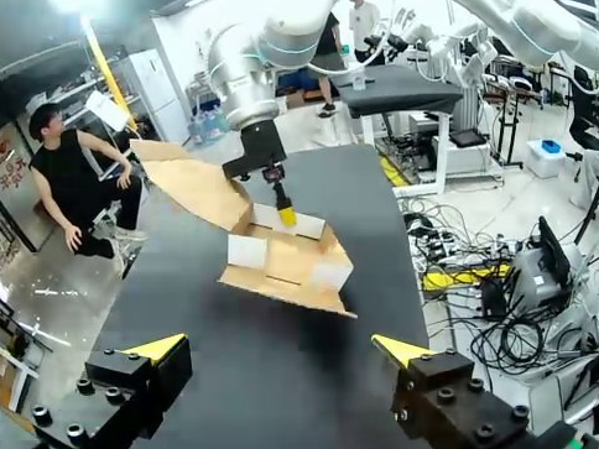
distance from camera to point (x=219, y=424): 27.9 centimeters
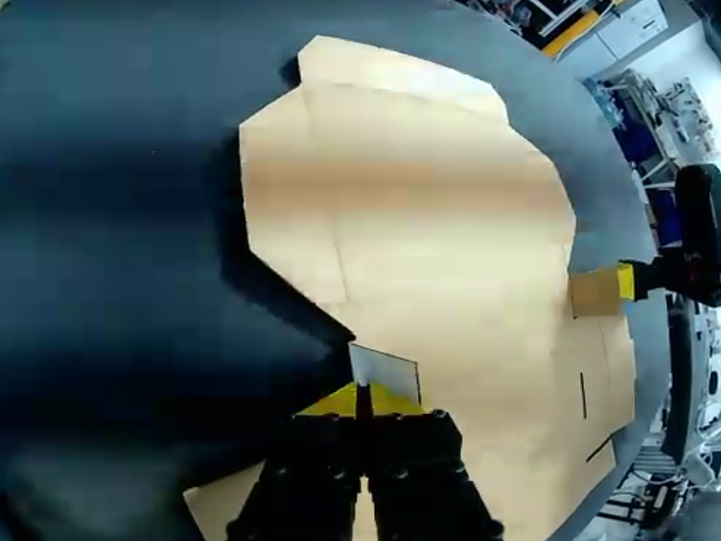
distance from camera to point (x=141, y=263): 10.4 centimeters
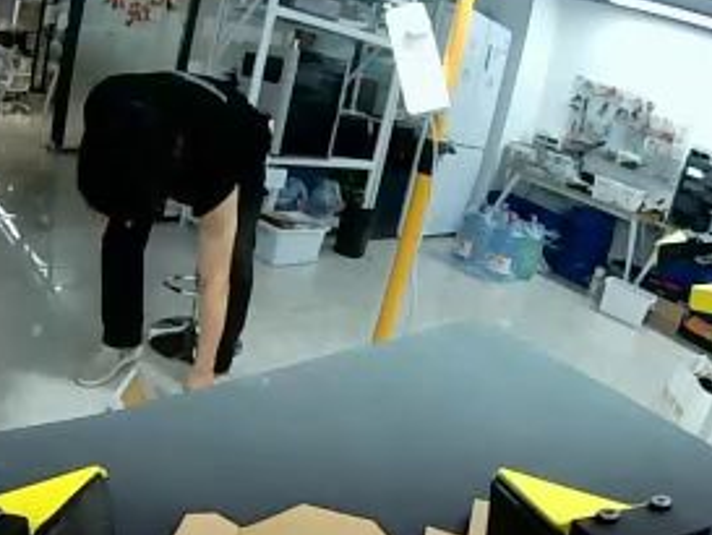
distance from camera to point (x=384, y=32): 352.5 centimeters
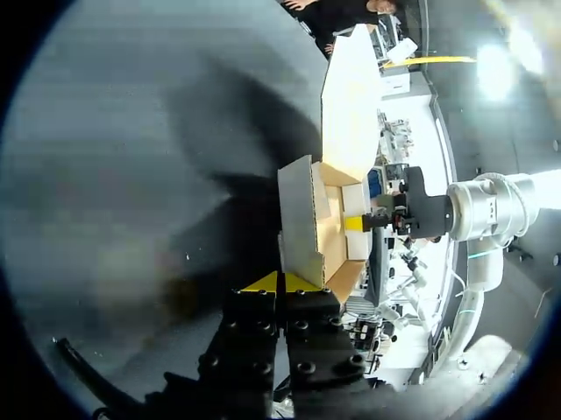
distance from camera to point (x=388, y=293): 165.6 centimeters
